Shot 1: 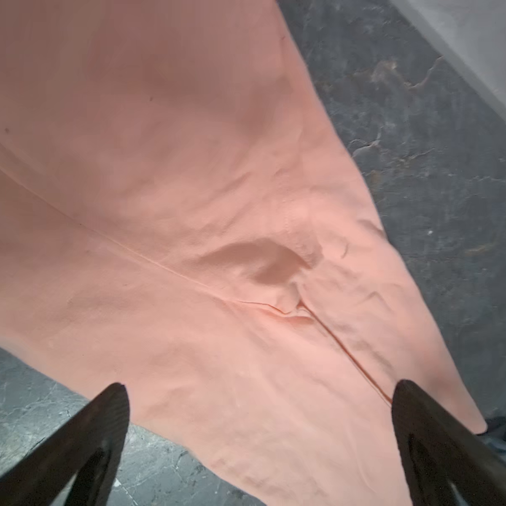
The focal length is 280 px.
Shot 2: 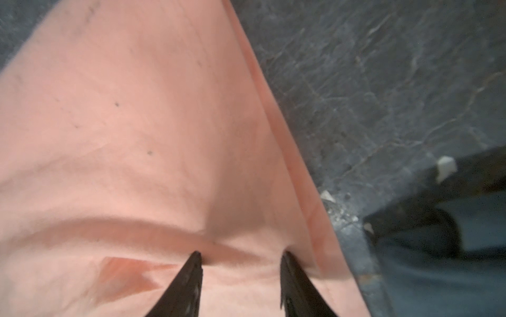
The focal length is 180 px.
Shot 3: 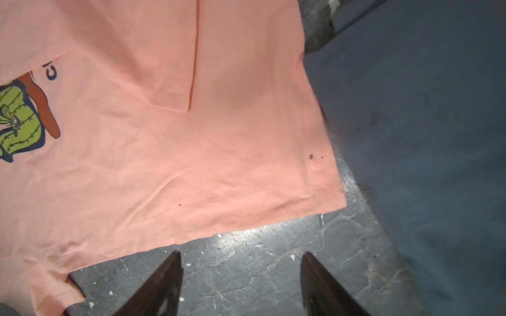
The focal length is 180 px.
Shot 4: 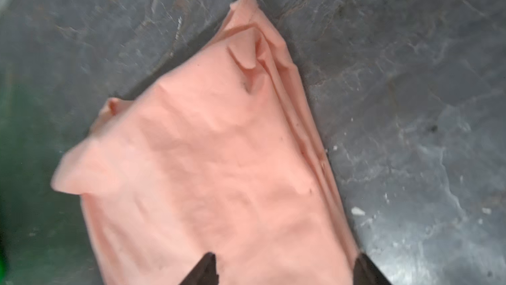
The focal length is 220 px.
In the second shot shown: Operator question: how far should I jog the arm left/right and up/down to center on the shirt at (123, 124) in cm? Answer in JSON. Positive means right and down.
{"right_cm": -5.7, "down_cm": -6.3}

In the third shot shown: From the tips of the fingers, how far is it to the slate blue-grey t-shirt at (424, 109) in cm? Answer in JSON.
{"answer_cm": 13.9}

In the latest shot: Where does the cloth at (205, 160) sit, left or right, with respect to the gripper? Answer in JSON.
{"answer": "left"}

